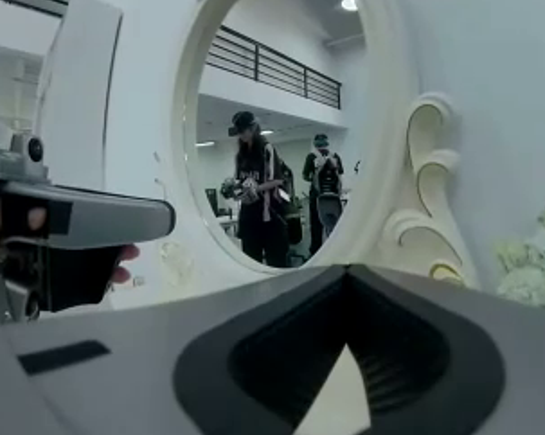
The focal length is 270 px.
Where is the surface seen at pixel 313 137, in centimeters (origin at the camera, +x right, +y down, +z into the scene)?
(5.7, -11.3, 37.7)

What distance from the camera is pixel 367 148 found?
11.20 inches

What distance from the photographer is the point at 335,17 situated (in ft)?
1.018

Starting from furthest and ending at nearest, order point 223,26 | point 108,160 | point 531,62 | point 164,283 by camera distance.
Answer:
1. point 108,160
2. point 164,283
3. point 223,26
4. point 531,62

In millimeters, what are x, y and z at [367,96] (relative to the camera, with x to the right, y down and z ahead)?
(106, -135, 273)

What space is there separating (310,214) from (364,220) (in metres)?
0.104

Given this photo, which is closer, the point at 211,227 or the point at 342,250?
the point at 342,250

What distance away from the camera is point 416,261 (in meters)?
0.277

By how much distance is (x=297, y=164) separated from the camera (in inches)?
15.90

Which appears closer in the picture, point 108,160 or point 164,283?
point 164,283

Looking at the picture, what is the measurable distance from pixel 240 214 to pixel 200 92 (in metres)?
0.300

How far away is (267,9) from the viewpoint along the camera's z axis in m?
0.418

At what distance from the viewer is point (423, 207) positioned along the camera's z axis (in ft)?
0.851

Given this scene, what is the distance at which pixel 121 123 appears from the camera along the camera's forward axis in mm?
902

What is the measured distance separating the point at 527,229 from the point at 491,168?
0.251ft

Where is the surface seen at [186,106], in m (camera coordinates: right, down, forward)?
(-0.201, -0.233, 0.580)

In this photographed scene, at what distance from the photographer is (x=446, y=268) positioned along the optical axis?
0.253m

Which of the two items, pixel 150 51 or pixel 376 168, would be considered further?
pixel 150 51

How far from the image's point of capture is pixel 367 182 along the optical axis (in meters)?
0.290

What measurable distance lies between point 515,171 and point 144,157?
2.711 feet

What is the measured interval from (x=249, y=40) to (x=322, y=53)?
0.667ft

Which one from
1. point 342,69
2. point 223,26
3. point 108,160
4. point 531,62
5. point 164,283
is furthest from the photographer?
point 108,160

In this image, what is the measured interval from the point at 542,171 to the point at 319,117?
11.51 inches
